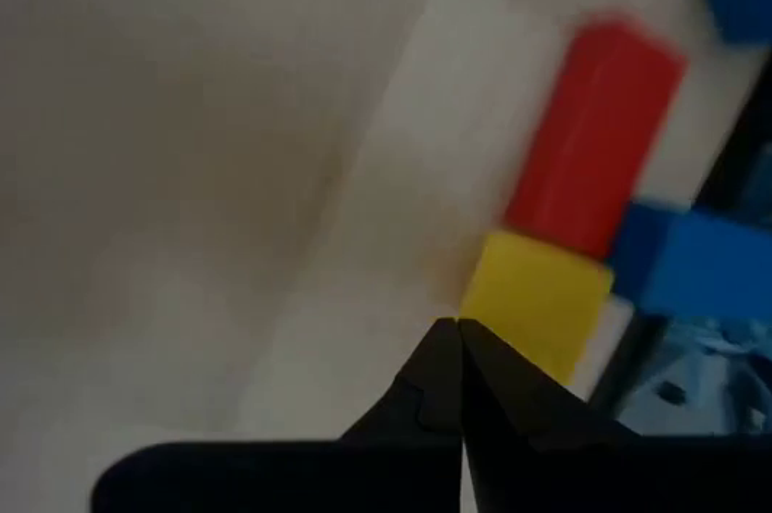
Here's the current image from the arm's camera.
Input: How much distance separates the camera from the yellow block located at (536, 296)? Report lengths in inches. A rough figure will do.
Output: Looks like 5 inches.
Input: please estimate depth for the blue block located at (700, 267)
Report lengths in inches. A rough figure will do.
Output: Roughly 5 inches.
Input: Verify: width of the red block located at (620, 78) > 0.8 inches? (Y/N)
Output: Y
